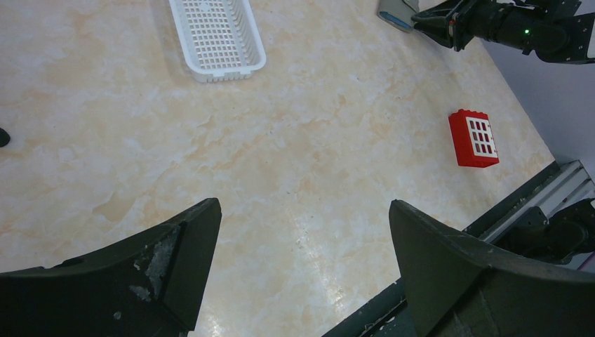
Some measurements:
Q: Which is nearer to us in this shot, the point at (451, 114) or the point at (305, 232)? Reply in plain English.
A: The point at (305, 232) is the nearer one.
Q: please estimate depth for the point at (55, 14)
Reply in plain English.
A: Roughly 14.7 in.
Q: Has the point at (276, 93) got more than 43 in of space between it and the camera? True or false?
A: False.
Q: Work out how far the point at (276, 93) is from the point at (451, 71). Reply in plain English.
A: It comes to 15.2 in.
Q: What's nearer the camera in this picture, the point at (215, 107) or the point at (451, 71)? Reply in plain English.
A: The point at (215, 107) is nearer.
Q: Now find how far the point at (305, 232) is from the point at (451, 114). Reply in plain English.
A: approx 14.8 in
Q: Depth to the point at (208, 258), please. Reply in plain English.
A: 5.2 in.
